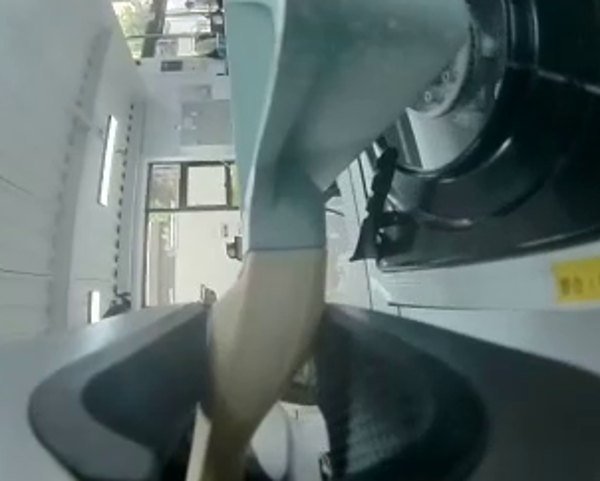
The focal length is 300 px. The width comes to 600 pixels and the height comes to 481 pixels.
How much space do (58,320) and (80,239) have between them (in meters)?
0.940

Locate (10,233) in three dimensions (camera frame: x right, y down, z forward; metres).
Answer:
(-2.401, 0.095, 1.891)

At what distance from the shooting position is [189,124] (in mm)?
4607

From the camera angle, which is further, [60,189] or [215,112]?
[215,112]

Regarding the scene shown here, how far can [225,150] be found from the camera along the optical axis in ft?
15.815

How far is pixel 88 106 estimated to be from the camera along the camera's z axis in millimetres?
2823

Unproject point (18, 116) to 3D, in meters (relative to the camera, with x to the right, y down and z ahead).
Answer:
(-2.433, -0.936, 1.769)

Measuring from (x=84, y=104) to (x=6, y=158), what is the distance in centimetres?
148.7

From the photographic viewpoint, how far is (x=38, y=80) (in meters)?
1.919

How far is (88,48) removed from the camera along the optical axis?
8.868 ft

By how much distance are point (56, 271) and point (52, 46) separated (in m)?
2.383

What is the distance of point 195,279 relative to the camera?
506.1cm

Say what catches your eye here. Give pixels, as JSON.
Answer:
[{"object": "handle", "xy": [259, 350]}, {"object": "pan", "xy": [320, 14]}]

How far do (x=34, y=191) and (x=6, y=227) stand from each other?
51.6cm

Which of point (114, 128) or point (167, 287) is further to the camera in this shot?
point (167, 287)

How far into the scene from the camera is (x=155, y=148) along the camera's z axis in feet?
14.973

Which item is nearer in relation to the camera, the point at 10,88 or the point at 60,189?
the point at 10,88

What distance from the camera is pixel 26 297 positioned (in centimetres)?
214.7
